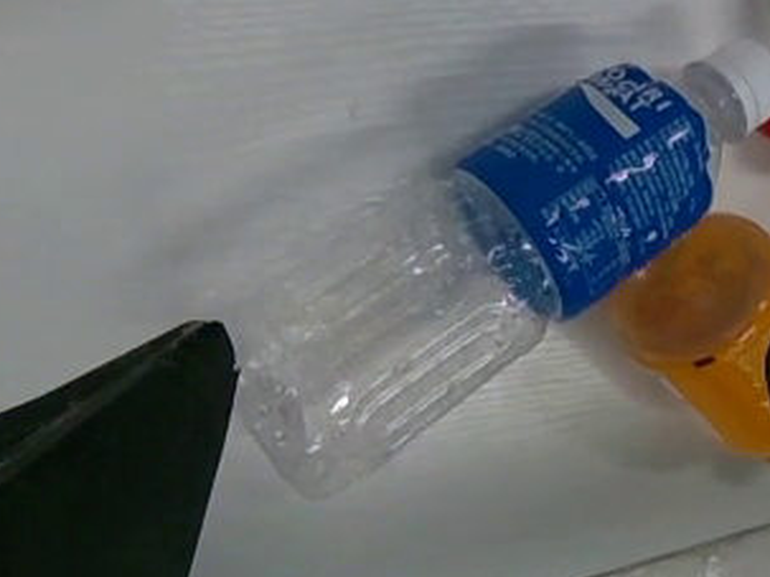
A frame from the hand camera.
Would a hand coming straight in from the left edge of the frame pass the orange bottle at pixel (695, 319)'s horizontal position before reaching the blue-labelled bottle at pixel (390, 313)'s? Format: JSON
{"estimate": "no"}
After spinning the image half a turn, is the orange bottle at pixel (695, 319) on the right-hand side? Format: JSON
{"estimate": "no"}
